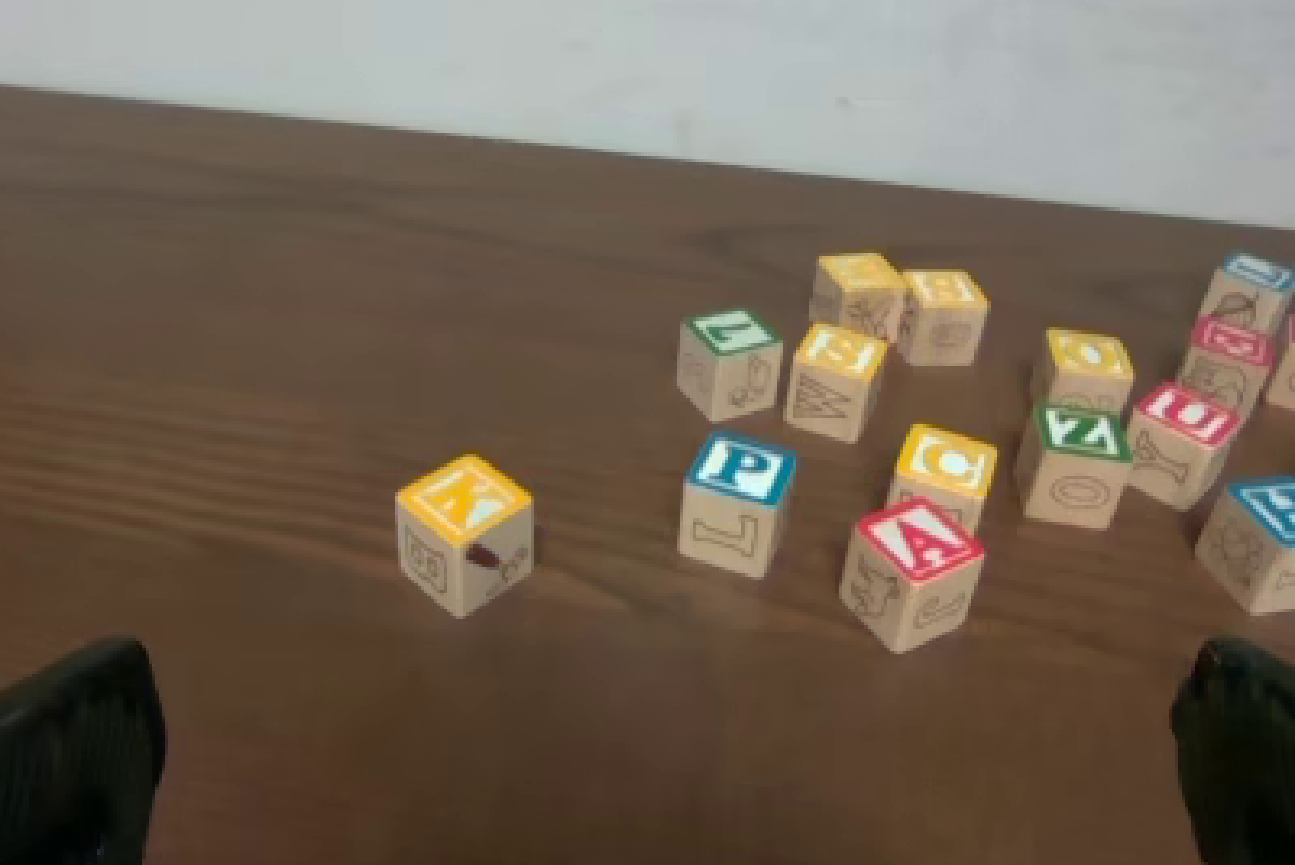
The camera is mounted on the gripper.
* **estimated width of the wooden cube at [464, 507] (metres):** 0.043
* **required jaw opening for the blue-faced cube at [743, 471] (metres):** 0.032
